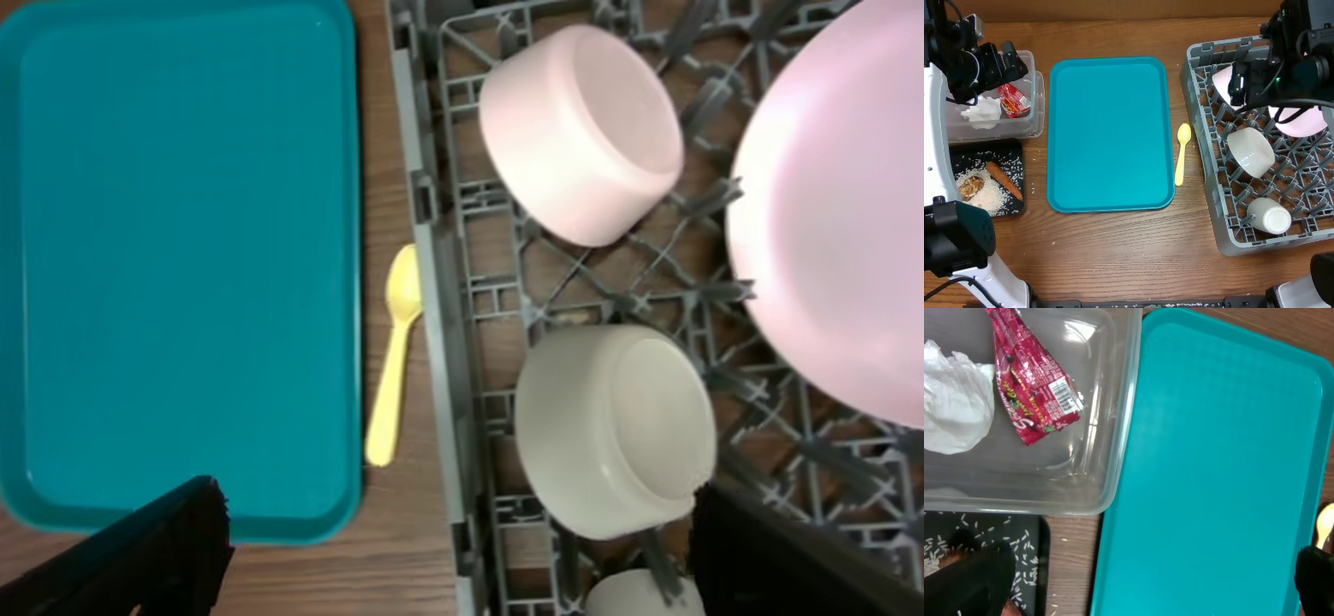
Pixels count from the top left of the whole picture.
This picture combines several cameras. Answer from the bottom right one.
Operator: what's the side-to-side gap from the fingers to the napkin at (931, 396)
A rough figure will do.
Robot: The left/right gap between the gripper fingers and the napkin at (931, 396) measures 182 mm left.
